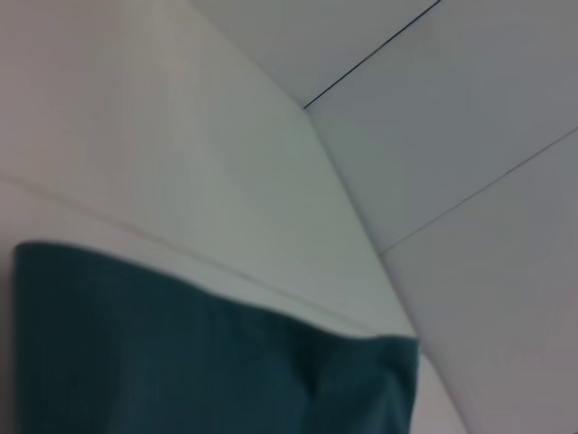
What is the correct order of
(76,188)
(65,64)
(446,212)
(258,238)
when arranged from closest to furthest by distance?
(76,188) < (65,64) < (258,238) < (446,212)

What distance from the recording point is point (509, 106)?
93.7cm

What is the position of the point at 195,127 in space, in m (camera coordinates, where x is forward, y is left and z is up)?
(0.629, 0.100, 0.107)

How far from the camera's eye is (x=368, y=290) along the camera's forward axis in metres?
0.820

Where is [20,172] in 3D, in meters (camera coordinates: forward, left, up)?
(0.346, 0.164, 0.030)

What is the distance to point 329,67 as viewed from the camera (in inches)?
44.16

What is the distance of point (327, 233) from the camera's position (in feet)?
2.665

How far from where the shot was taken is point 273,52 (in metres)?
1.052

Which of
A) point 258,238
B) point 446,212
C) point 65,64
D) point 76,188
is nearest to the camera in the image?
point 76,188

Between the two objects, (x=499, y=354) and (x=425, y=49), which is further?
(x=425, y=49)

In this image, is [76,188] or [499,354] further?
[499,354]

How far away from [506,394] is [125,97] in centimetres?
67.2

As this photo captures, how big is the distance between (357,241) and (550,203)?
0.994ft

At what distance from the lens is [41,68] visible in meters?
0.437

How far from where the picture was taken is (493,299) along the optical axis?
0.867 m

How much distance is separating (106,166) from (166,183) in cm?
7.4

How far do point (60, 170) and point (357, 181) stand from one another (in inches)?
29.71

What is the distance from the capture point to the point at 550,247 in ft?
2.763

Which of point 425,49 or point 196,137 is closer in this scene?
point 196,137

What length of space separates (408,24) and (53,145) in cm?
88.3

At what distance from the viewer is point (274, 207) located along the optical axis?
68.8cm

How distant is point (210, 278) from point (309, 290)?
18.7 centimetres

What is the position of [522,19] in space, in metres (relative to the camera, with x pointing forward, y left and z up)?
(0.963, -0.414, 0.349)
